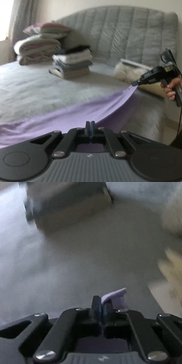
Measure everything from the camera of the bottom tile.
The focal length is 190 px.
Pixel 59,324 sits 80 millimeters from the camera.
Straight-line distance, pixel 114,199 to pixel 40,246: 140 millimeters.
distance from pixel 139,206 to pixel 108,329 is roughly 216 millimeters
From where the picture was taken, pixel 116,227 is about 242 millimeters away.
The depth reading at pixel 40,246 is 265 millimeters.
